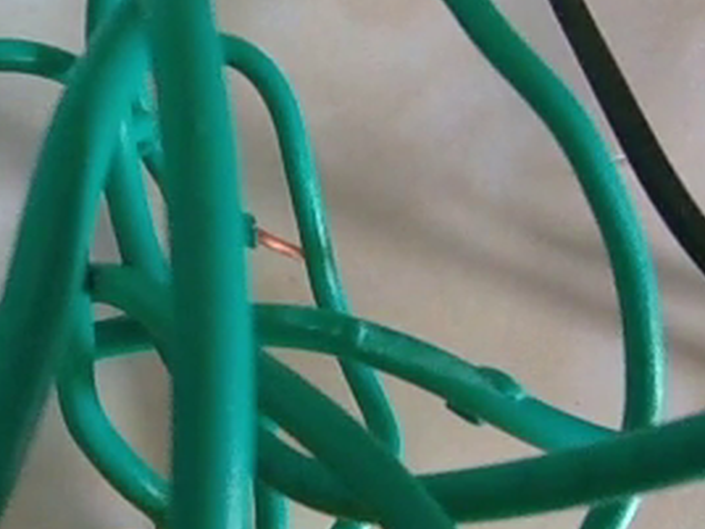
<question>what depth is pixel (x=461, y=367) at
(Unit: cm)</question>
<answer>~10.1 cm</answer>
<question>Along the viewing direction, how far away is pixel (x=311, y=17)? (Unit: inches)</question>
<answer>~4.6 in</answer>
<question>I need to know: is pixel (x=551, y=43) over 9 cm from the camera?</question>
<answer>yes</answer>
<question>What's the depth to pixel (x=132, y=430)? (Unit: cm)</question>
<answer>~10.1 cm</answer>
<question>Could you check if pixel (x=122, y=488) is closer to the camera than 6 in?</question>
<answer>yes</answer>
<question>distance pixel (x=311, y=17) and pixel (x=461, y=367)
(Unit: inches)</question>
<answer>~1.7 in</answer>
